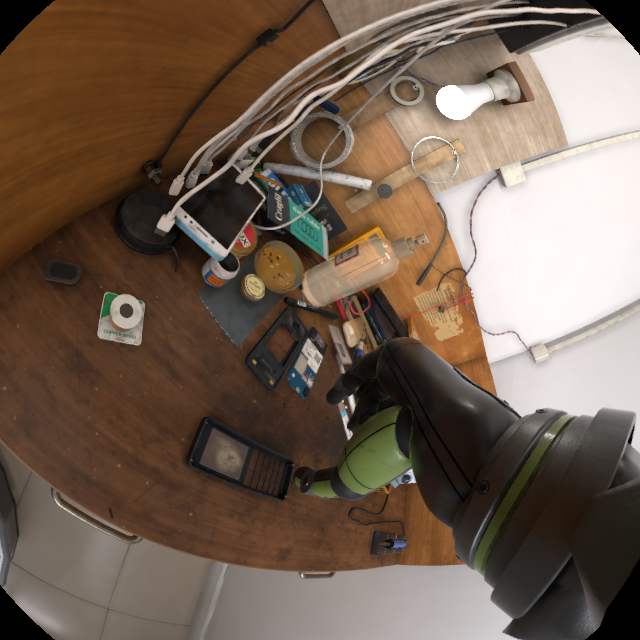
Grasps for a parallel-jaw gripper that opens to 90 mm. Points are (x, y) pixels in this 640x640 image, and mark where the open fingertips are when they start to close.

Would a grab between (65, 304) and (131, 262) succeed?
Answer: No

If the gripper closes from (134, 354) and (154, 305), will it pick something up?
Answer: No

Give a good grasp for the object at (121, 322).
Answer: [[100, 300], [147, 333]]

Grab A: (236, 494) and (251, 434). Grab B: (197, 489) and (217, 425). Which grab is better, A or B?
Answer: A

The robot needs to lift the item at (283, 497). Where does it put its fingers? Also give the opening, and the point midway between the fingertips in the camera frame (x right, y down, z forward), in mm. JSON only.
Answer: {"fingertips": [[235, 498], [255, 432]], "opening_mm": 73, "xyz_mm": [-73, 141, 209]}

